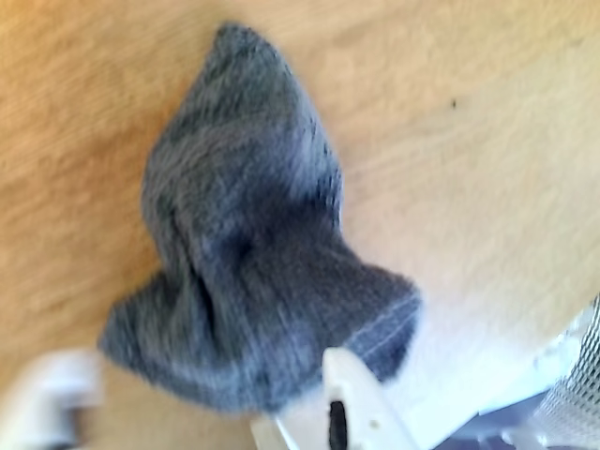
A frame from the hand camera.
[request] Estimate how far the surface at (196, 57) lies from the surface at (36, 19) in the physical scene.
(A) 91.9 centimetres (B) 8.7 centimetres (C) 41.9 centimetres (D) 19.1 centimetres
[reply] B
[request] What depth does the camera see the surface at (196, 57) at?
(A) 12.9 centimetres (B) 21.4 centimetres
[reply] A
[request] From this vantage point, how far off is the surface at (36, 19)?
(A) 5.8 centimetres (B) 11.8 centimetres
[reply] B
